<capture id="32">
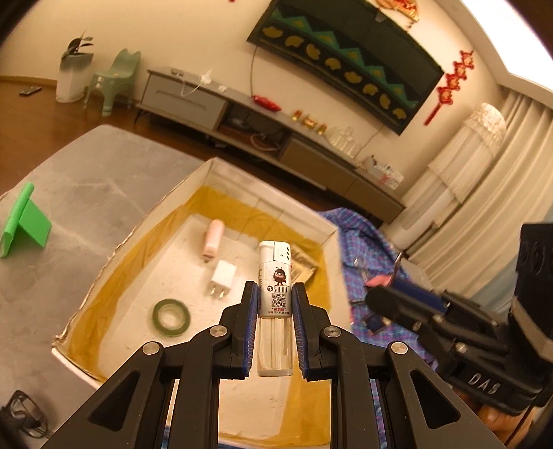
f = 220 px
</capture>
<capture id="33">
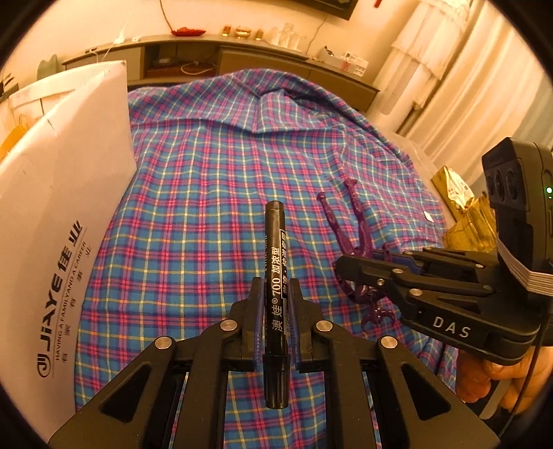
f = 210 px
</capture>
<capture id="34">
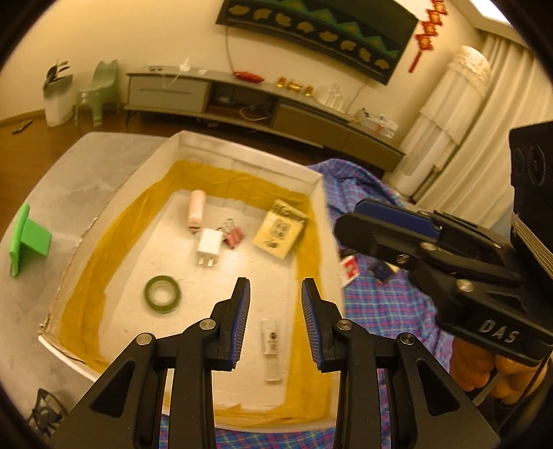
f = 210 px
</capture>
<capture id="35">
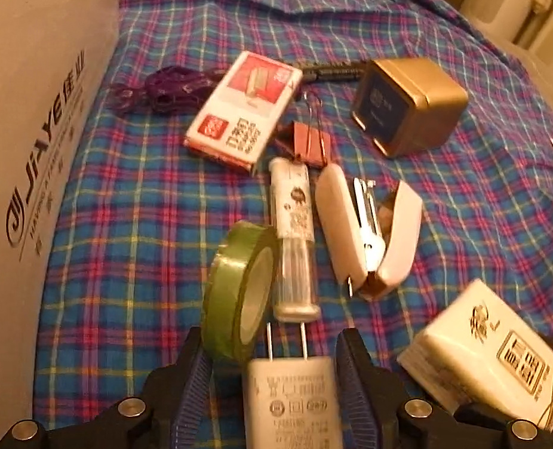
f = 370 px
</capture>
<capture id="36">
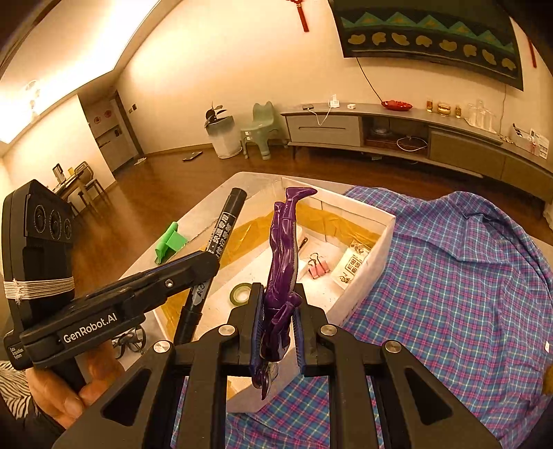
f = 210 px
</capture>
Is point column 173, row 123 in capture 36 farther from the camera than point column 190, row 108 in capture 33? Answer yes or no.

Yes

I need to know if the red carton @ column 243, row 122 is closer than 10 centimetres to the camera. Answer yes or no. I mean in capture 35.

No

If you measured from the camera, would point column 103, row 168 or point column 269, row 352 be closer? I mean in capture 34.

Point column 269, row 352

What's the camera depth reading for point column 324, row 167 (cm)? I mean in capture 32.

Roughly 152.2 centimetres

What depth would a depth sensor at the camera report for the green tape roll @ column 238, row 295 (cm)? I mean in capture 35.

Roughly 10.0 centimetres

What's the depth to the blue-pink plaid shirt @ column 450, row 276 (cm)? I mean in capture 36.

Roughly 27.4 centimetres

